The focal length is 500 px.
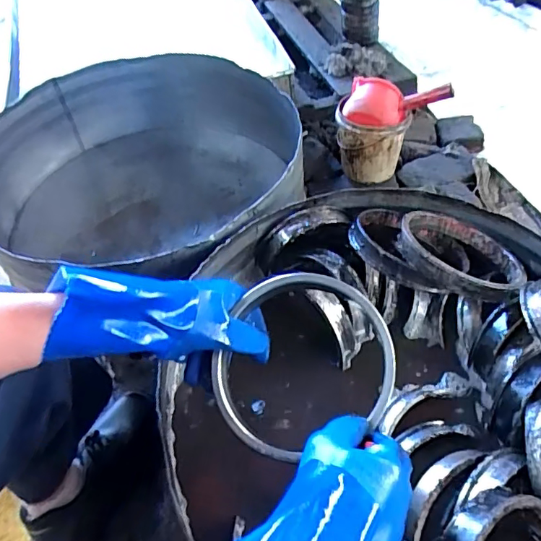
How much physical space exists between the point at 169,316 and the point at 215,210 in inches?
25.47

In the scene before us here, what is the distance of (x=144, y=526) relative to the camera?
31.23 inches

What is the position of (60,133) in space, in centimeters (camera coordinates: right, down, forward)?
(-44.6, -29.5, 106.8)

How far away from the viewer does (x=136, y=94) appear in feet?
3.53

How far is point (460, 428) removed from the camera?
0.60m

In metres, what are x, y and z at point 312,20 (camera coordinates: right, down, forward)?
(0.144, -0.861, 1.638)

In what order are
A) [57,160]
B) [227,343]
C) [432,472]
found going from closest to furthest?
1. [227,343]
2. [432,472]
3. [57,160]

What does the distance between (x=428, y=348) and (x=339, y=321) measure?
0.433 ft

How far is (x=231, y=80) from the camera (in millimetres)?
1025

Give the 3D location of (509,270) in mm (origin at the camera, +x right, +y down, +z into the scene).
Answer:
(339, -1, 685)

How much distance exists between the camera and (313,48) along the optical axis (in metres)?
1.53

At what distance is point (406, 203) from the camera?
0.77m

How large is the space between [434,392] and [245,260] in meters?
0.32

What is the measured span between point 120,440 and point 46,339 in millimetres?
461

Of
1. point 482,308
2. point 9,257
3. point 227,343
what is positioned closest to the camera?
point 227,343

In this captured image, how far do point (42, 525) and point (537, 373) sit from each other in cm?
71.3

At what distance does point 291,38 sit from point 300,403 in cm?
131.0

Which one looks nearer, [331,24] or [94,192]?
[94,192]

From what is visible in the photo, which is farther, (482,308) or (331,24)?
(331,24)

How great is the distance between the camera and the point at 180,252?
2.308 feet

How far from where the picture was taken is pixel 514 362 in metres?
0.61

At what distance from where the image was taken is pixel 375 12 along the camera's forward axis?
1.42 m

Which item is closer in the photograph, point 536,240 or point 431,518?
point 431,518
